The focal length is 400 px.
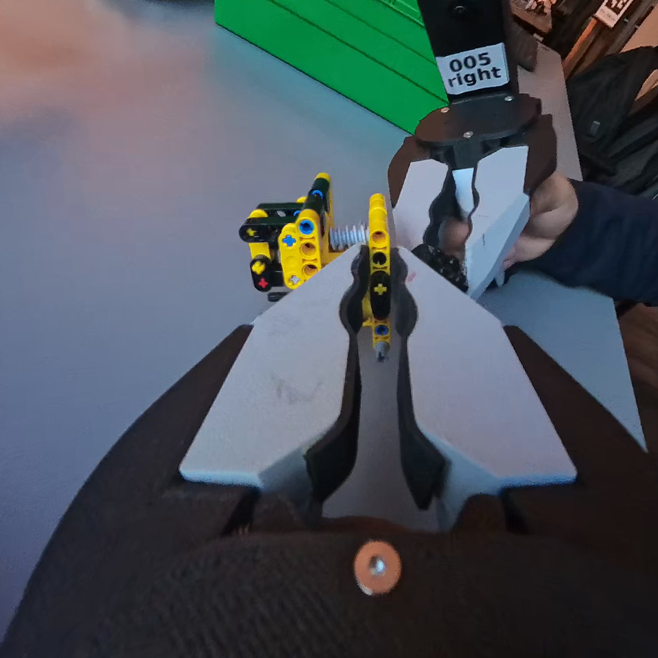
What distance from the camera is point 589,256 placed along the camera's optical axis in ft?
1.035

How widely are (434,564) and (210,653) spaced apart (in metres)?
0.026

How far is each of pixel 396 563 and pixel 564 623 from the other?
0.020 metres

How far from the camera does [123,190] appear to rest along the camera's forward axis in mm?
247

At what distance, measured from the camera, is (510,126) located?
7.91 inches

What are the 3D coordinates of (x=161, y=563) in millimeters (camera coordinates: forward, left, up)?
(61, 21, -30)

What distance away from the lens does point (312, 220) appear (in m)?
0.137

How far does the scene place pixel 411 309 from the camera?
100 mm

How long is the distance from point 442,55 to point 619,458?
0.778ft

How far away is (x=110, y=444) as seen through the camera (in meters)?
0.170

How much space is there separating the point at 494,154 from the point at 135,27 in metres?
0.367

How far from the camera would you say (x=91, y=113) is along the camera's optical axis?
0.913 feet

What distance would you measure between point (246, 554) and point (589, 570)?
4.3cm

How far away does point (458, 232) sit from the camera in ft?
0.772

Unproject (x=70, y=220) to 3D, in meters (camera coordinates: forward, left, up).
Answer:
(0.224, 0.131, 0.059)

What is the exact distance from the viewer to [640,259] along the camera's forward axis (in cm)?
31.8

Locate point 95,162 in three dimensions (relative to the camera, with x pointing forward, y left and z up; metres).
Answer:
(0.253, 0.137, 0.103)
